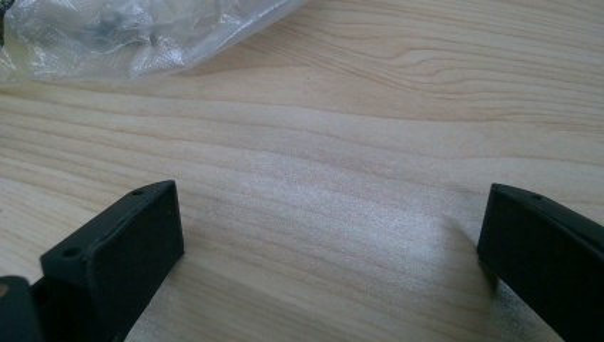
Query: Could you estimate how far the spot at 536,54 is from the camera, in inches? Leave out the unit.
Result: 5.3
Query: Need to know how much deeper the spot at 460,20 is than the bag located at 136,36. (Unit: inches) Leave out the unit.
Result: 1.1
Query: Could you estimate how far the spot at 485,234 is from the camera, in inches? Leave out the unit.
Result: 3.3
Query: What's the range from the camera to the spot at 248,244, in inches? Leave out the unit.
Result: 3.8
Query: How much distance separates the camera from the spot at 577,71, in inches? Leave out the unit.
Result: 5.2
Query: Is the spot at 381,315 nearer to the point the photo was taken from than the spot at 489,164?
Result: Yes
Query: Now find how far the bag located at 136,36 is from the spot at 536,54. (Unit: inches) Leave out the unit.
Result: 6.6
